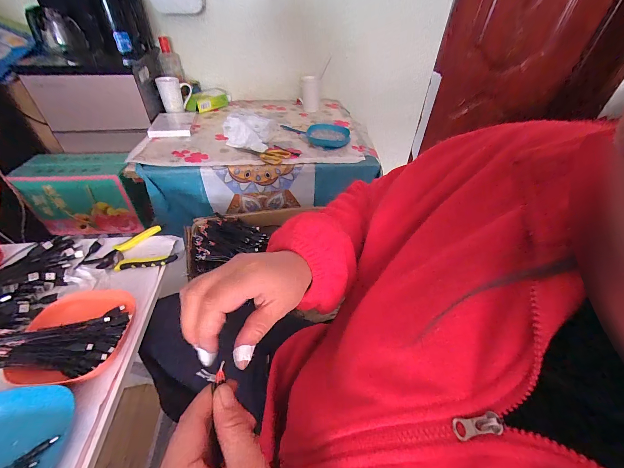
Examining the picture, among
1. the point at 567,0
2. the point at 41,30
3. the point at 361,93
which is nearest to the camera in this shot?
the point at 41,30

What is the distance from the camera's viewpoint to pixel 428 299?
205 millimetres

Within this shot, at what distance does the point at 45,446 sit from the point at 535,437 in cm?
46.0

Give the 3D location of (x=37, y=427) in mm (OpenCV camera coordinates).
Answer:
(-313, 221, 312)

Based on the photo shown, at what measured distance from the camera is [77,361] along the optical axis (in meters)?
0.35

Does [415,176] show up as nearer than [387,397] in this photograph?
No

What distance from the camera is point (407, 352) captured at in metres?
0.20

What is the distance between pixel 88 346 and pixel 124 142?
2.531 ft

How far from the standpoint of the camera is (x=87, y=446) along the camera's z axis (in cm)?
31.2

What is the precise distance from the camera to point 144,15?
892 mm

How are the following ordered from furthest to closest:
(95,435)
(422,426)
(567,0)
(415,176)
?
(567,0), (95,435), (415,176), (422,426)

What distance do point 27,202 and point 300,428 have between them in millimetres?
1100

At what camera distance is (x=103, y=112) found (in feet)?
2.85

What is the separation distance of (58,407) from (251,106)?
106.1 centimetres

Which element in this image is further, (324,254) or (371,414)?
(324,254)

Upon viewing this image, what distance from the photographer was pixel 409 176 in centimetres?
28.4

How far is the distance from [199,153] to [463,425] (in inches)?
33.09

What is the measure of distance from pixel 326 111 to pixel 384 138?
70.5 cm

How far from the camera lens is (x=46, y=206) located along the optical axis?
0.87 metres

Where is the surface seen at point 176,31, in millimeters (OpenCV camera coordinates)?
(-480, -719, 970)

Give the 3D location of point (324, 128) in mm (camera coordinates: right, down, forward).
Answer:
(41, -353, 918)

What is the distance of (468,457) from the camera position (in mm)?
155

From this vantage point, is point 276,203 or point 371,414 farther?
point 276,203
